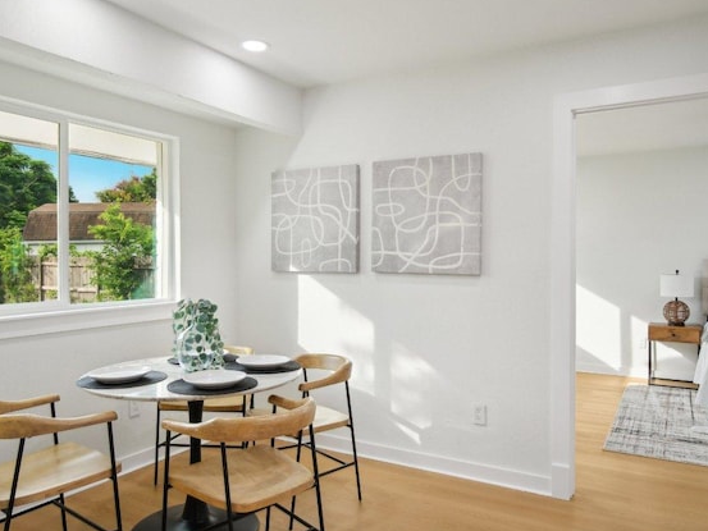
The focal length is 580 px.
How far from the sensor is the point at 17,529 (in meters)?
2.71

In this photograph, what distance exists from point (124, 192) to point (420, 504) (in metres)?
2.54

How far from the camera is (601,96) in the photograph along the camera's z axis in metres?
2.94

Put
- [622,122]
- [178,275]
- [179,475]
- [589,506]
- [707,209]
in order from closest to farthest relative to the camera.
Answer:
1. [179,475]
2. [589,506]
3. [178,275]
4. [622,122]
5. [707,209]

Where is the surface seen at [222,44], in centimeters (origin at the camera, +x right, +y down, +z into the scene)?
(-70, -117, 305)

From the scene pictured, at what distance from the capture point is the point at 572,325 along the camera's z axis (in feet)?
10.1

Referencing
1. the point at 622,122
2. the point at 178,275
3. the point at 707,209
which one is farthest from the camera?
the point at 707,209

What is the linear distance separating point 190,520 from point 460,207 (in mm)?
2145

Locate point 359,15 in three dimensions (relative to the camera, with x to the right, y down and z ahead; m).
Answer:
(0.02, -1.17, 2.72)

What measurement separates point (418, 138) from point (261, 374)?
66.7 inches

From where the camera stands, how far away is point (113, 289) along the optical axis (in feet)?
11.5

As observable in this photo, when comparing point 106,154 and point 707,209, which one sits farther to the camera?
point 707,209

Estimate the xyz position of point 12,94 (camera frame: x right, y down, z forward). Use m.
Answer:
(-1.72, -0.86, 2.88)

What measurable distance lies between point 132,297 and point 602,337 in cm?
501

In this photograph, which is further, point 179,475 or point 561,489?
point 561,489

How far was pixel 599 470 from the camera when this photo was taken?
3.50 m

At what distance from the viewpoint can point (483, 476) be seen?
3.30 metres

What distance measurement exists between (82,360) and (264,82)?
6.38 feet

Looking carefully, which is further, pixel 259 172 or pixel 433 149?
pixel 259 172

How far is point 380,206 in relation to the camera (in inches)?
142

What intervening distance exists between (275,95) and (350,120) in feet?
1.63

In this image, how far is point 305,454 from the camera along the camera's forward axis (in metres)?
3.73

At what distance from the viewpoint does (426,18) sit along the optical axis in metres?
2.75
